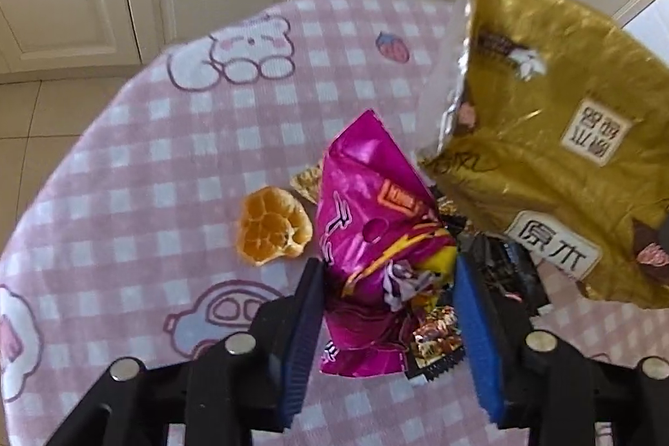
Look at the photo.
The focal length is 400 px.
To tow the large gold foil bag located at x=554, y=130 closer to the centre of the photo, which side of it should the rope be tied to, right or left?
left

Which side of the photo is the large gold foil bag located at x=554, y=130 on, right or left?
right

